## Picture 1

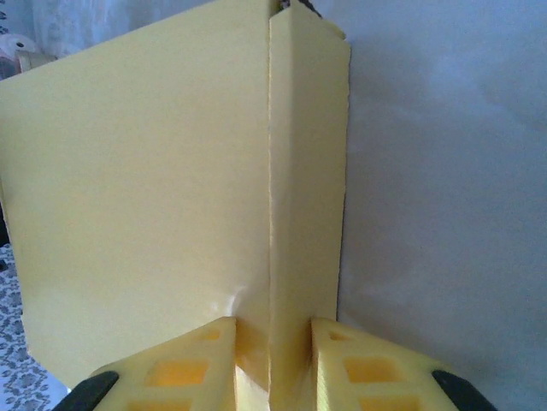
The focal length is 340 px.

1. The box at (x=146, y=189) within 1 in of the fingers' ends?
no
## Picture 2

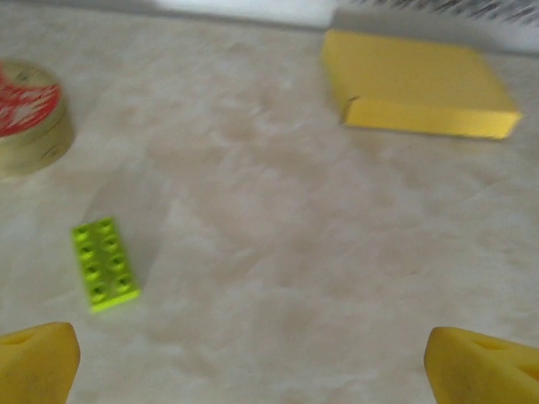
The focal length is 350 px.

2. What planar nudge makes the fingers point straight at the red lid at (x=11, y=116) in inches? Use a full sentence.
The sideways and vertical offset from the gripper's axis to the red lid at (x=11, y=116) is 7.1 in to the left and 1.0 in up.
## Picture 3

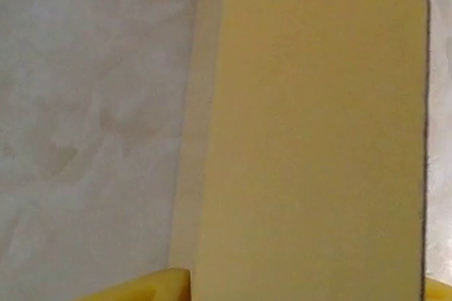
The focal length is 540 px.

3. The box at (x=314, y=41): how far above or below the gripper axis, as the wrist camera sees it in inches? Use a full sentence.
From the hand camera's perspective, the box at (x=314, y=41) is offset from the gripper centerline by 2.0 in up.
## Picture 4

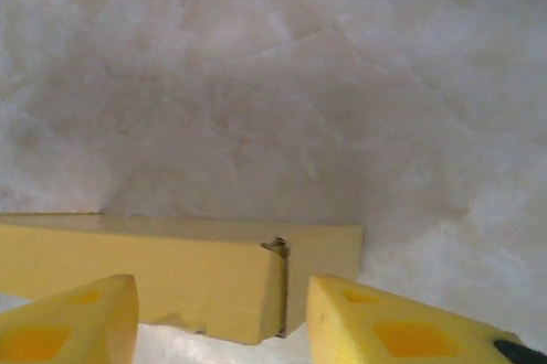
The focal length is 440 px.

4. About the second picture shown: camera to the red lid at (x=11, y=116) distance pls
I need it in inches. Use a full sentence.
The distance from the camera to the red lid at (x=11, y=116) comes out to 10.2 in.
